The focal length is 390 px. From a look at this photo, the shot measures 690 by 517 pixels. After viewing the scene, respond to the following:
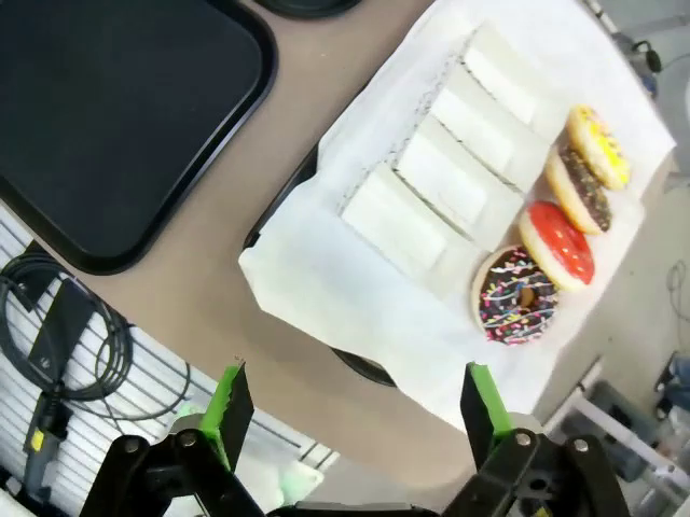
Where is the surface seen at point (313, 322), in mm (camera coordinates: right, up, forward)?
(-26, -45, 308)

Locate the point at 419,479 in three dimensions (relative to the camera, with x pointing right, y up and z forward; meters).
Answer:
(0.089, -0.256, 0.414)

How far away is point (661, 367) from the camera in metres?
1.467

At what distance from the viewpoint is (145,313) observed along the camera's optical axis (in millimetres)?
315

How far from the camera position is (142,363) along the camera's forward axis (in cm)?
47.7

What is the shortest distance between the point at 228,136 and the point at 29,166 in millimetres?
197

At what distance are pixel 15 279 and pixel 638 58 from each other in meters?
1.665

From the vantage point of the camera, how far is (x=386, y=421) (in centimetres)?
38.3

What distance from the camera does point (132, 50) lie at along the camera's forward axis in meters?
0.265

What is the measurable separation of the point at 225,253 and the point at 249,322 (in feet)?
0.211

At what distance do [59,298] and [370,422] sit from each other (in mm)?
422

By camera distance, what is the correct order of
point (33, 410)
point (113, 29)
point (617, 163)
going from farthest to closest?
point (33, 410)
point (617, 163)
point (113, 29)

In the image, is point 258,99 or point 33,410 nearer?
point 258,99

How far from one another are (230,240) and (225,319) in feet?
0.229

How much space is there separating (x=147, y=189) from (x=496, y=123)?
0.956 feet

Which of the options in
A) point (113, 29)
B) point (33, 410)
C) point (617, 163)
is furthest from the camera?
point (33, 410)

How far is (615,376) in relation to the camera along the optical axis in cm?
136.6

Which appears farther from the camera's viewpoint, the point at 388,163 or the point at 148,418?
the point at 148,418

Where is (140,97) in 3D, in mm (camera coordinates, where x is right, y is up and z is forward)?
(-173, 142, 276)

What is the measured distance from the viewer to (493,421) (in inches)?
3.82

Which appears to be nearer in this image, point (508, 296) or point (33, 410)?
point (508, 296)

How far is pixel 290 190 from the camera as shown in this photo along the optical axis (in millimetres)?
297

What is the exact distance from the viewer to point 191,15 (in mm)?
268
